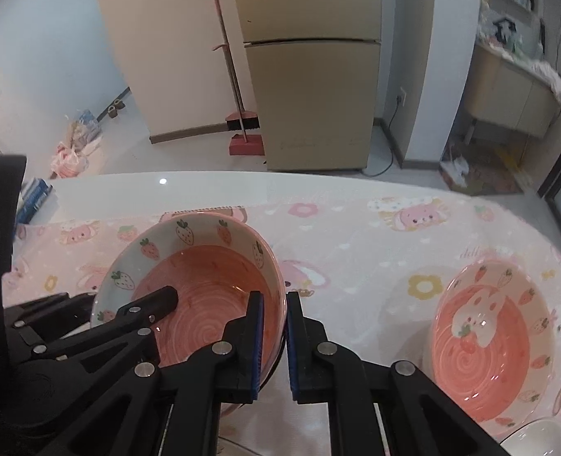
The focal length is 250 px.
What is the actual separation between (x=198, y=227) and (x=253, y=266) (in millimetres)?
38

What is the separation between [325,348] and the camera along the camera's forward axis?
7.3 cm

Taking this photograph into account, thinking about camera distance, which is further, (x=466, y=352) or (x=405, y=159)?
(x=405, y=159)

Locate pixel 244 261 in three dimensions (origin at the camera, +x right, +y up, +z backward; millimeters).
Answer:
(-19, -18, -136)

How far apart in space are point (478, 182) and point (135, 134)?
2613 mm

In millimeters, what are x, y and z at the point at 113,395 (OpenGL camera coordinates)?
(-44, -44, -45)

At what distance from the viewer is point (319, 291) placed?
0.624 ft

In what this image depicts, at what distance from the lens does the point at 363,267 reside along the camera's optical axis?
19.9cm

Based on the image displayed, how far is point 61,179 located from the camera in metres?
0.338

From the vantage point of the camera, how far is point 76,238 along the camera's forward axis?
0.247 m

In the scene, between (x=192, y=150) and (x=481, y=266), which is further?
(x=192, y=150)

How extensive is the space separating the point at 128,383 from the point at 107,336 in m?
0.057

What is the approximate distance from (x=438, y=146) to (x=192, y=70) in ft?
4.792

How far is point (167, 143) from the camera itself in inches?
64.45

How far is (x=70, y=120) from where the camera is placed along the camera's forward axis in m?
1.754

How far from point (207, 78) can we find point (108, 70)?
84.80 inches

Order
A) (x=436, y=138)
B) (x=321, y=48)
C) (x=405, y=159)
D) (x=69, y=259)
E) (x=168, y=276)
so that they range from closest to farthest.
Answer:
(x=168, y=276)
(x=69, y=259)
(x=321, y=48)
(x=436, y=138)
(x=405, y=159)

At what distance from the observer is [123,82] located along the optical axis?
2479mm

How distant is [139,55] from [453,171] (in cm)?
202.1

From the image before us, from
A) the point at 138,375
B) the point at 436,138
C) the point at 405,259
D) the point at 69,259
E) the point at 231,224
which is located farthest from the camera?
the point at 436,138

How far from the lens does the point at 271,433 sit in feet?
0.421

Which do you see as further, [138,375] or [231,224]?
[231,224]

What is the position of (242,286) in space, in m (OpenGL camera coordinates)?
(-0.022, -0.034, -0.143)
